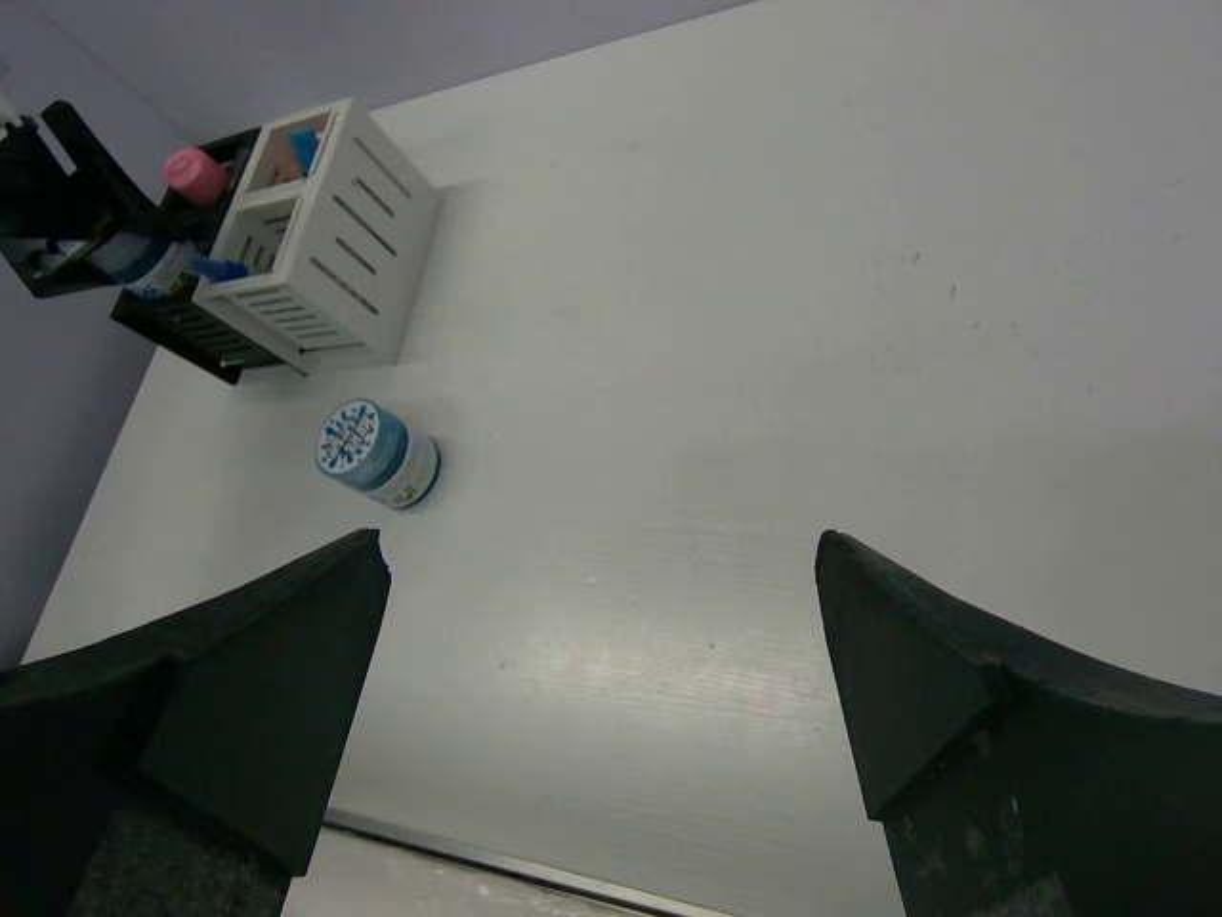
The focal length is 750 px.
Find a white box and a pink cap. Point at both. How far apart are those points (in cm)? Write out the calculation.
White box: pixel (333, 239), depth: about 60.1 cm
Pink cap: pixel (197, 176), depth: about 65.1 cm
Difference across the image: about 15.7 cm
Depth difference = 65.1 - 60.1 = 5.0 cm
Distance = sqrt(difference across the image^2 + depth difference^2) = sqrt(15.7^2 + 5.0^2) = 16.5 cm
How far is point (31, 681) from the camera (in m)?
0.076
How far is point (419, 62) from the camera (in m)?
0.780
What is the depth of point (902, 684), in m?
0.102
